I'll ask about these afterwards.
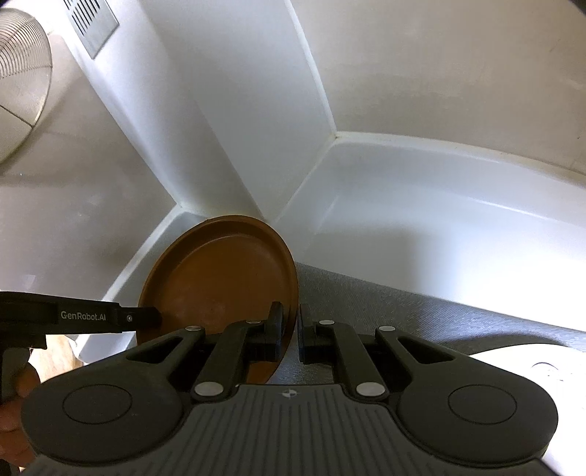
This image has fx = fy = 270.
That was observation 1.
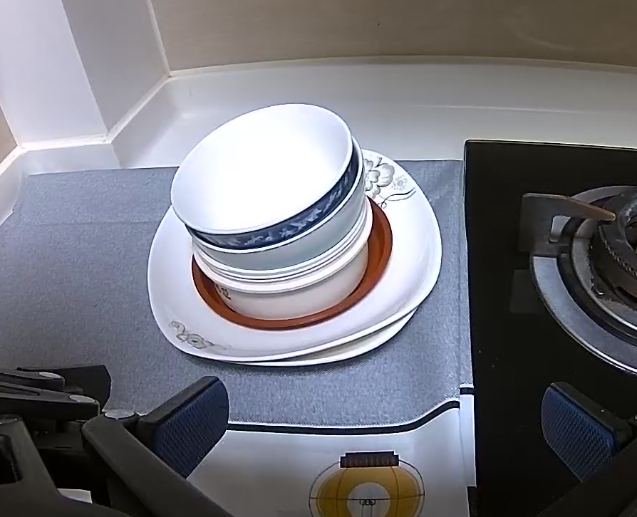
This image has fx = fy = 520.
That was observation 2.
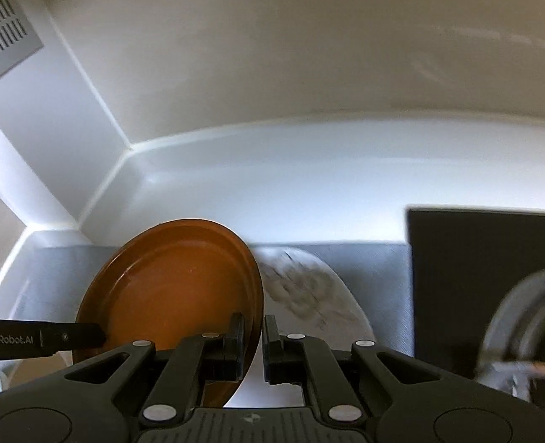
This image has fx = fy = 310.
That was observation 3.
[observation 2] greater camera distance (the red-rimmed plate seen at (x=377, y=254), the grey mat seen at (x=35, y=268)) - the grey mat
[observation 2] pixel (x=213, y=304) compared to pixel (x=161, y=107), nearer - pixel (x=213, y=304)
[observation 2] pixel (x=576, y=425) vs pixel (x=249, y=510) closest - pixel (x=576, y=425)
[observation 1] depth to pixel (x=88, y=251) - 9.1 inches
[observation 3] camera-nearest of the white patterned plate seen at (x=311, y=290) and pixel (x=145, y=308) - pixel (x=145, y=308)
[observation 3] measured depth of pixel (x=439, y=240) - 8.9 inches
